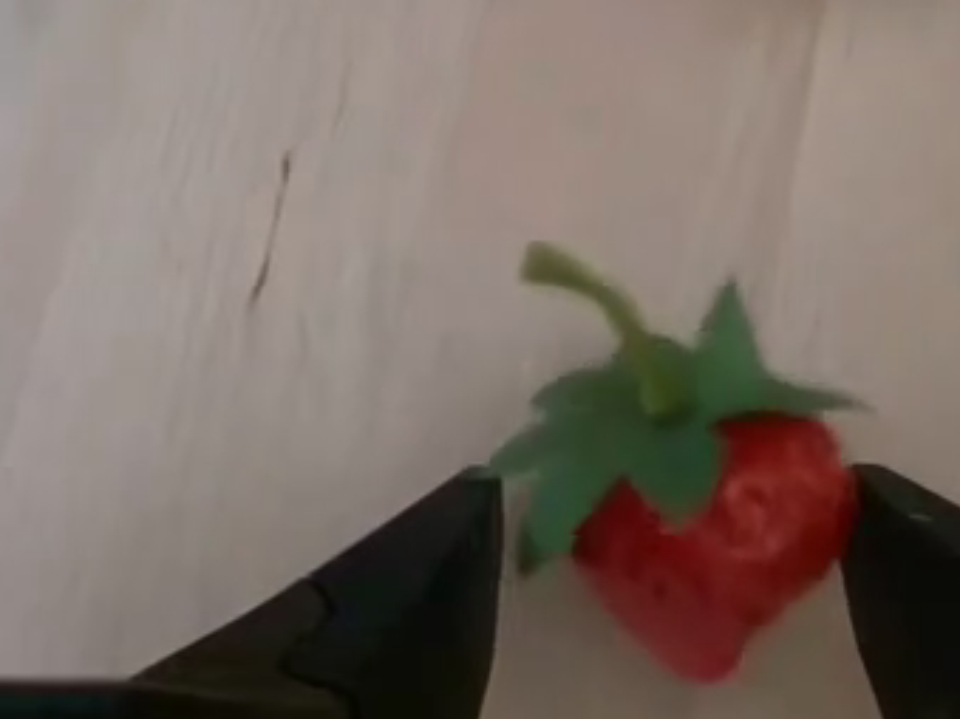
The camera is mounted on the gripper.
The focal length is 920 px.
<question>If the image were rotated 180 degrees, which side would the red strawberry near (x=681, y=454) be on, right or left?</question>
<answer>left</answer>
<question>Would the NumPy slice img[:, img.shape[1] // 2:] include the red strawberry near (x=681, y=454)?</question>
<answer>yes</answer>
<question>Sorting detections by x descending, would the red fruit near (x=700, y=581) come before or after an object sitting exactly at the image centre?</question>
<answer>before</answer>
